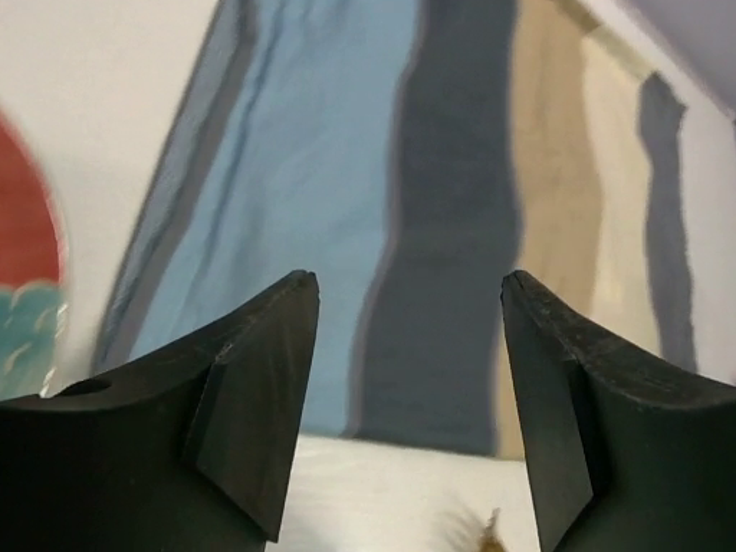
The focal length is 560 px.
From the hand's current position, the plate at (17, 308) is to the left.
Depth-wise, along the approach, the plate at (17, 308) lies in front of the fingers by 0.5 in.
